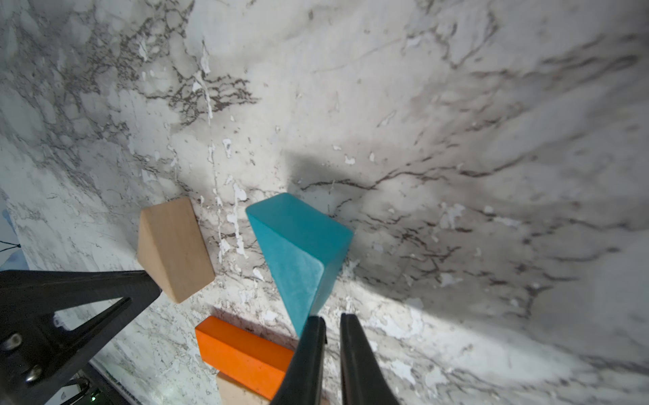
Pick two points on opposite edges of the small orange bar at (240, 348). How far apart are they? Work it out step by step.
Actual size ≈ 3.1 cm
Edges: (229, 376), (248, 332)
Size in the image = √((248 - 229)² + (376 - 332)²) = 48 px
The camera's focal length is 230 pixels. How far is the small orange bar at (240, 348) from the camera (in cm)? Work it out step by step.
Distance = focal length · actual size / size in the image = 230 · 3.1 / 48 = 14.9 cm
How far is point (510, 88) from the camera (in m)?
0.069
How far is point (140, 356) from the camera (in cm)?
27.2
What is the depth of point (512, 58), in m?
0.067
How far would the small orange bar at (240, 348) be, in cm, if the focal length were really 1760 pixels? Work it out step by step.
Distance = focal length · actual size / size in the image = 1760 · 3.1 / 48 = 113.7 cm
